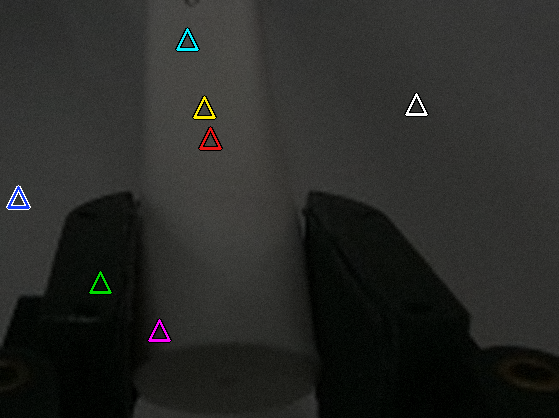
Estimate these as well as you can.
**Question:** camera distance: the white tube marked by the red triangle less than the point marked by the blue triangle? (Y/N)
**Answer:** Y

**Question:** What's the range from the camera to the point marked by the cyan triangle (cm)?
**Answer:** 10

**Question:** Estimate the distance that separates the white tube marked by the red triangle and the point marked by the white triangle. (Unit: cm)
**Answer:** 11

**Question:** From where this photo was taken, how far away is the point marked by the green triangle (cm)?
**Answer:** 7

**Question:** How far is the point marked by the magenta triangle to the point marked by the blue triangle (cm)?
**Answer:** 13

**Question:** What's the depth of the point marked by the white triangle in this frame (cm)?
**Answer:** 19

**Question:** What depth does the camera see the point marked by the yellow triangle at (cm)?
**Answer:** 9

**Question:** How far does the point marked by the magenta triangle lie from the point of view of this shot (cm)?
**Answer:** 8

